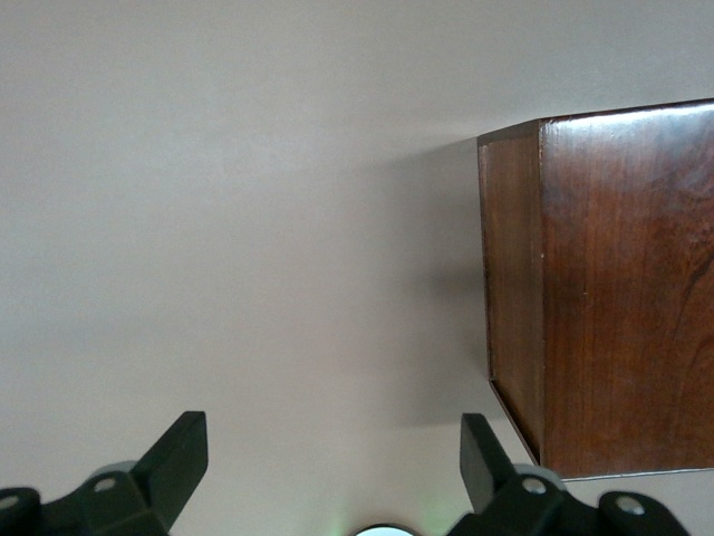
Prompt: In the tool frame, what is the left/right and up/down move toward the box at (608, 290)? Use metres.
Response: Shift 0.228 m right and 0.028 m up.

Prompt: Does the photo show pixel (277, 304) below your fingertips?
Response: No.

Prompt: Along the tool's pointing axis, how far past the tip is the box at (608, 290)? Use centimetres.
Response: Something like 21.7 cm.

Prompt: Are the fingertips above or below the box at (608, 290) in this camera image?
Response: In the camera image, the fingertips are below the box at (608, 290).

